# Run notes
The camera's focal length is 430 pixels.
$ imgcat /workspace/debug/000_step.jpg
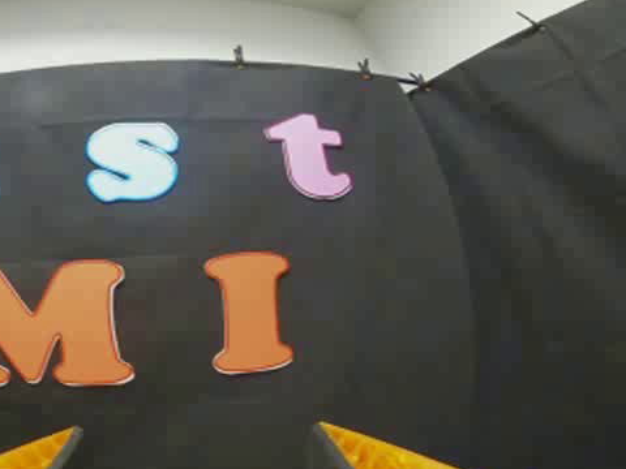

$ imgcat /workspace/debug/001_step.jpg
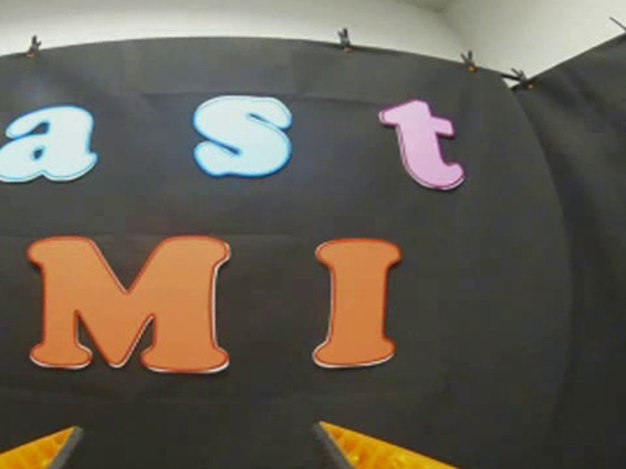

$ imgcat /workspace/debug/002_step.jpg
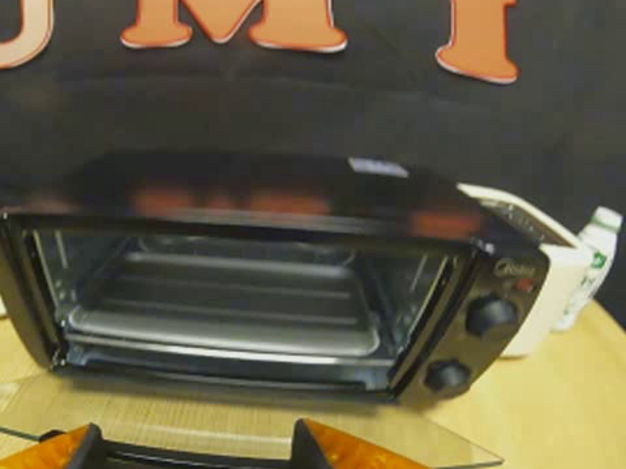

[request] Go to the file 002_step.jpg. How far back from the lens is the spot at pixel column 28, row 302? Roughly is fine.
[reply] 25 cm.
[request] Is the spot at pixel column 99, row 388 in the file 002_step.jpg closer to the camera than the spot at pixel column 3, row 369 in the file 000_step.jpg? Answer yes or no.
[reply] Yes.
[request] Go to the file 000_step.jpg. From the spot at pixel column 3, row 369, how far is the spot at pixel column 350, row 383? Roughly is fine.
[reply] 76 cm.
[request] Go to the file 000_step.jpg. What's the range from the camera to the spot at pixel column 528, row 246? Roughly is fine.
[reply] 101 cm.
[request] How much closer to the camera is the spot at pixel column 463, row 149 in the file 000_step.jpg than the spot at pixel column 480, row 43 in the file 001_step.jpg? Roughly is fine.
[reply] 90 cm.
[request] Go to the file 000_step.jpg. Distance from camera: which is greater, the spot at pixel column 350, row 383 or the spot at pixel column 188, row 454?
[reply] The spot at pixel column 350, row 383.
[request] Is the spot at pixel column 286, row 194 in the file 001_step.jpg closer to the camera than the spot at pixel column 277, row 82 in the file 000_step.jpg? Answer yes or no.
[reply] Yes.
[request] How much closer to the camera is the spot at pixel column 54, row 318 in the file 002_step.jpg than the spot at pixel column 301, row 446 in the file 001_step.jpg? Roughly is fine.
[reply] 48 cm.
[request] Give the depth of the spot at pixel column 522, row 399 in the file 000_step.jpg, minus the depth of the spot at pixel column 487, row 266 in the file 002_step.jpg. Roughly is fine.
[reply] 68 cm.
